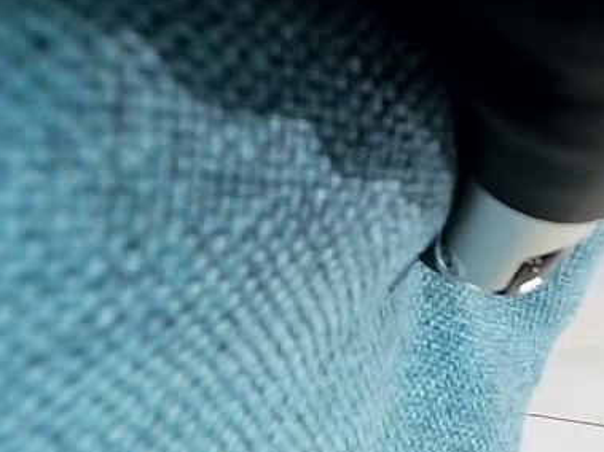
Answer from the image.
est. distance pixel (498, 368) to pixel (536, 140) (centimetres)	7.1
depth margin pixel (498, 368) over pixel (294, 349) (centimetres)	3.9
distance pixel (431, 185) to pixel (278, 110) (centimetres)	2.9
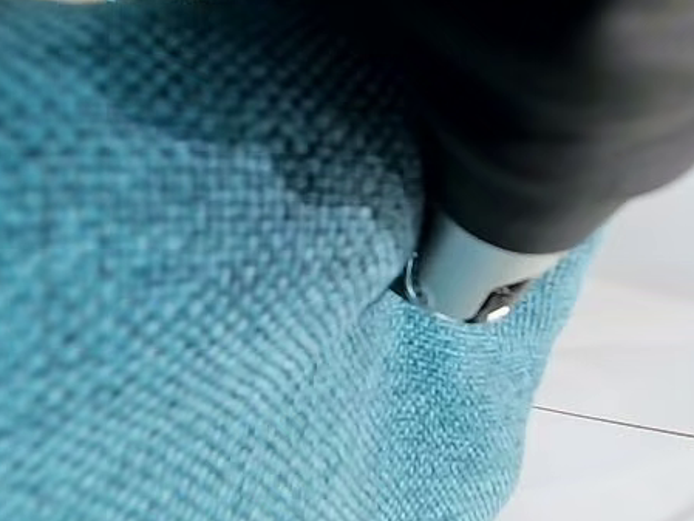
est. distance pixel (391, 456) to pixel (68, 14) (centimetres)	10.2
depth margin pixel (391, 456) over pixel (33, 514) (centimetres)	4.8
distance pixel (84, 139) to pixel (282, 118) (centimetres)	2.6
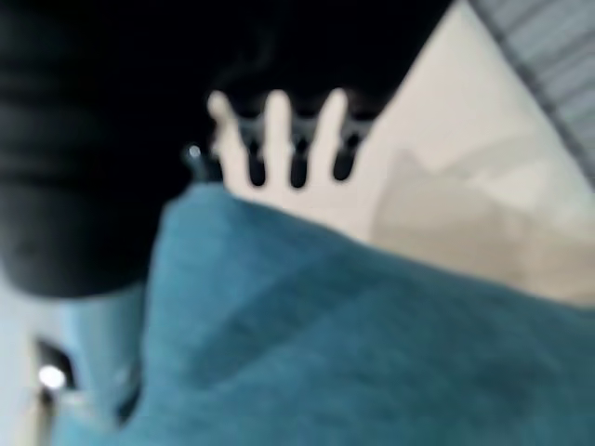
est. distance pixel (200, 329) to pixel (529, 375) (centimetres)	8.5
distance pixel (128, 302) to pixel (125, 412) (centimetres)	3.5
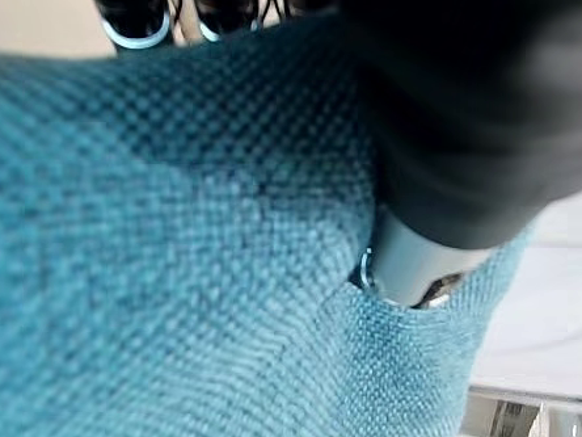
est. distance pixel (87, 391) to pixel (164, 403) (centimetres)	1.5
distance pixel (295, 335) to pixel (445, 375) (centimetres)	5.8
